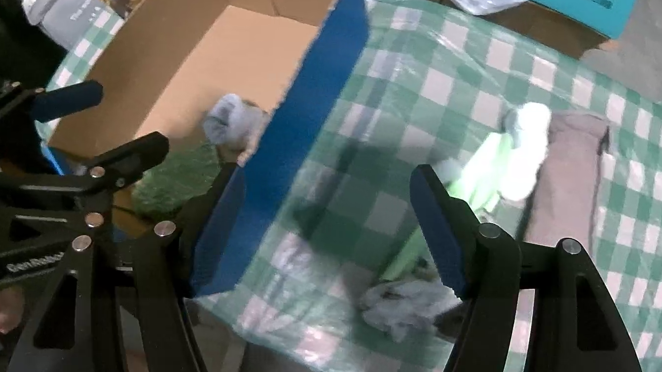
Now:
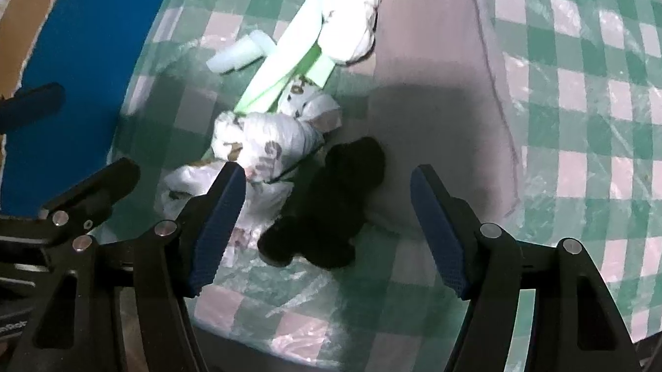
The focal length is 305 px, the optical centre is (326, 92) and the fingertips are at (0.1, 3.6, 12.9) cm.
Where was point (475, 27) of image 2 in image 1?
[593, 191]
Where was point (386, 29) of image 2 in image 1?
[543, 181]
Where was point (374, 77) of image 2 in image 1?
[525, 211]
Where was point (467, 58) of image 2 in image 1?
[585, 212]
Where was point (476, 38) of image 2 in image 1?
[592, 199]
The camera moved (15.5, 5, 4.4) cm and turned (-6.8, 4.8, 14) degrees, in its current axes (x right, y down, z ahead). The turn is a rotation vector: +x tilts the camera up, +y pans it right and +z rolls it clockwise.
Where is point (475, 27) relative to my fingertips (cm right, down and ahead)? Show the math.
In image 1: (593, 191)
Lens distortion: too large to triangulate
Estimated depth ≈ 17.8 cm
Right of the camera ≈ 9.7 cm
Down from the camera ≈ -4.2 cm
Offset = (right, down, depth) − fingertips = (9.7, -4.2, 17.8) − (0.1, 3.6, 12.9) = (9.6, -7.8, 4.9) cm
Between the fingers? no
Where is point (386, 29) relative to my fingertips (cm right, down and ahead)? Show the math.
In image 1: (543, 181)
Lens distortion: too large to triangulate
Estimated depth ≈ 18.6 cm
Right of the camera ≈ 3.7 cm
Down from the camera ≈ -4.0 cm
Offset = (right, down, depth) − fingertips = (3.7, -4.0, 18.6) − (0.1, 3.6, 12.9) = (3.6, -7.6, 5.7) cm
Between the fingers? no
